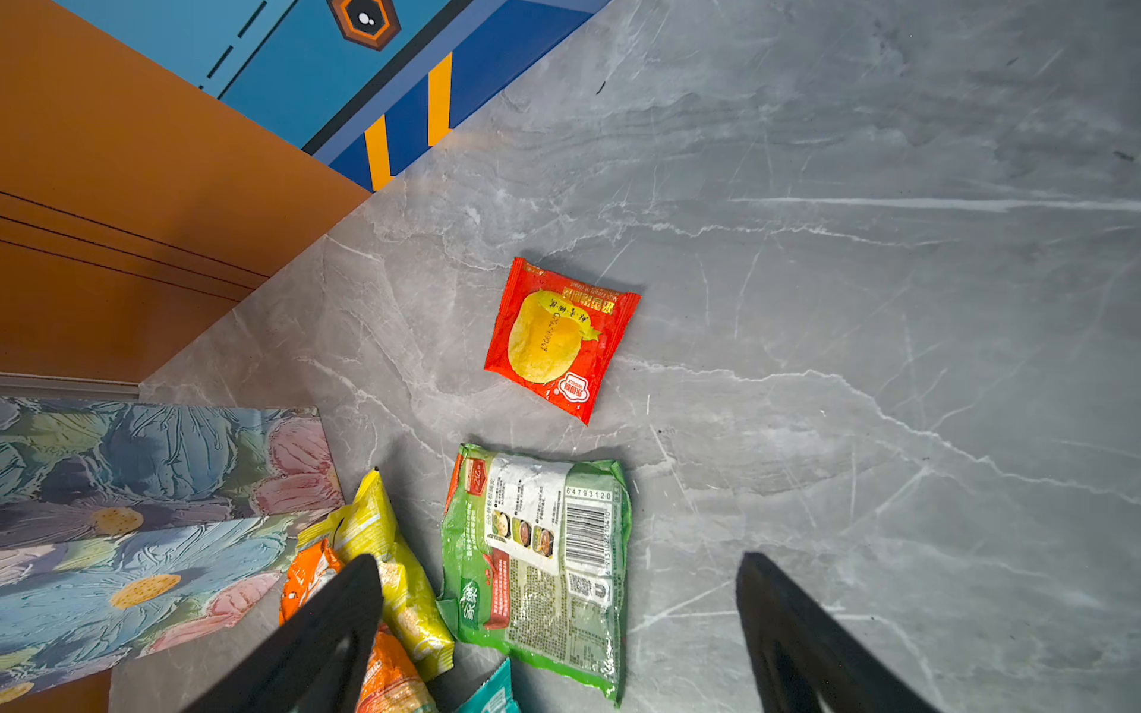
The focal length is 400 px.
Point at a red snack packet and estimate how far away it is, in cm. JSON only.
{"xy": [560, 322], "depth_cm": 27.5}
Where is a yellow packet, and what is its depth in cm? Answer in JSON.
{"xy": [358, 528], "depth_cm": 30.1}
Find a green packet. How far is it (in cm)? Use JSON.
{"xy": [536, 518], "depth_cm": 25.8}
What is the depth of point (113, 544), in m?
0.25
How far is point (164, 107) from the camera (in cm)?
31.2
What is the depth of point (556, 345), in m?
0.27
